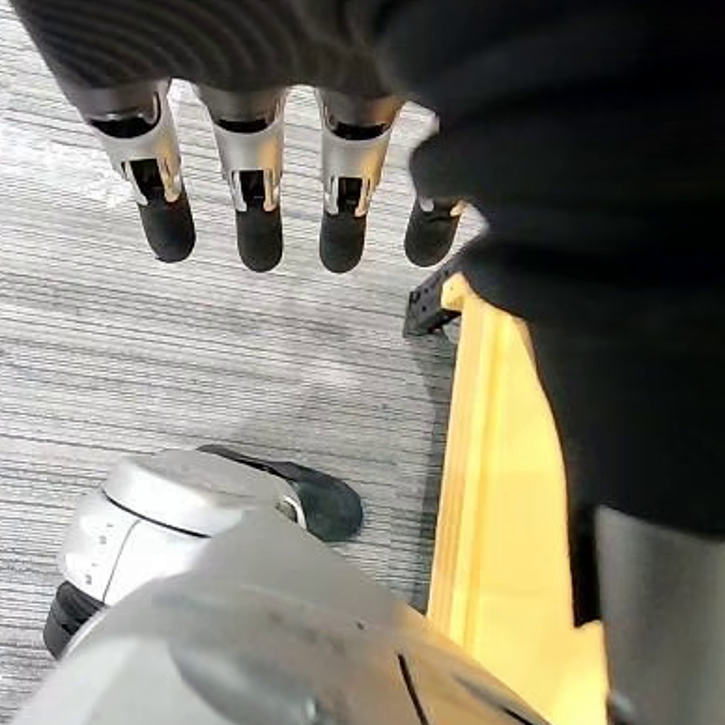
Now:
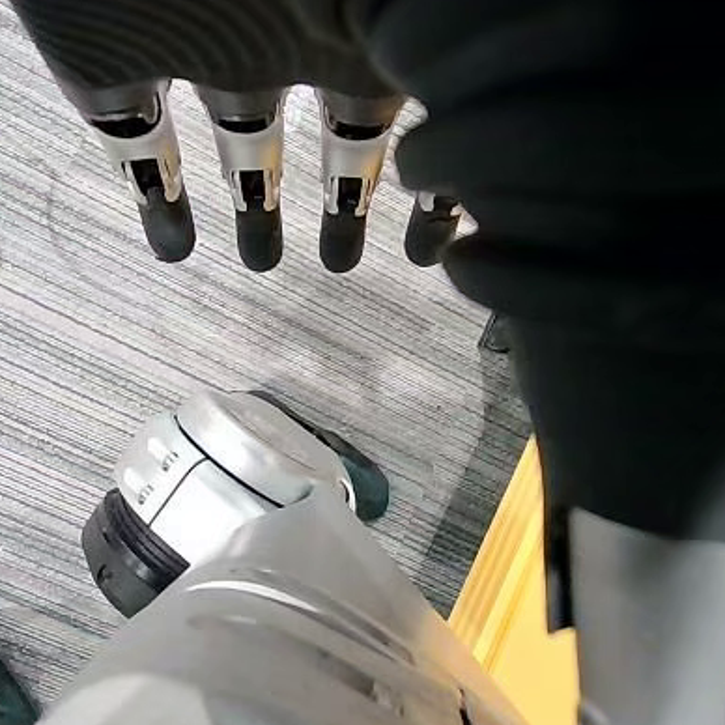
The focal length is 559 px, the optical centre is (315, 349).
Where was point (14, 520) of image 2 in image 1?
[5, 645]
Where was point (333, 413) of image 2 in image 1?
[284, 444]
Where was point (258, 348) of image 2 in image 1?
[194, 405]
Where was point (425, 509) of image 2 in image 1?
[402, 507]
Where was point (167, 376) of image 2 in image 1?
[112, 460]
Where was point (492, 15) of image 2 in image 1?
on the gripper
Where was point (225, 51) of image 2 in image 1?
on the gripper
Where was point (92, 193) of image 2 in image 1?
out of view
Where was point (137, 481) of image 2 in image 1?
moved
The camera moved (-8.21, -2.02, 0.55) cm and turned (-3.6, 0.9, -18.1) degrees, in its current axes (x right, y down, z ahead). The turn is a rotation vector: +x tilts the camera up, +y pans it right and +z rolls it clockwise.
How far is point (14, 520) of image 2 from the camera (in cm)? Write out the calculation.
Same point in image 1: (5, 645)
Lens distortion: small
With the camera's turn undone = (5, 645) rotated by (3.6, -0.9, 18.1) degrees = (-69, 496)
Disparity in x = -69 - 14 = -83 px
Pixels from centre = -69 - 315 = -384 px
Depth = (focal length * move right - pixels from centre * move ahead) / disparity = (559 * (-8.21) - (-384) * 0.55) / (-83) = (-4589.39 - (-211.2)) / (-83) = -4378.19 / (-83) = 52.7 cm
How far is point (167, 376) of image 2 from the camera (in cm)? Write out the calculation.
Same point in image 1: (112, 460)
Lens distortion: small
With the camera's turn undone = (112, 460) rotated by (3.6, -0.9, 18.1) degrees = (85, 355)
Disparity in x = 85 - 167 = -82 px
Pixels from centre = 85 - 315 = -230 px
Depth = (focal length * move right - pixels from centre * move ahead) / disparity = (559 * (-8.21) - (-230) * 0.55) / (-82) = (-4589.39 - (-126.5)) / (-82) = -4462.89 / (-82) = 54.4 cm
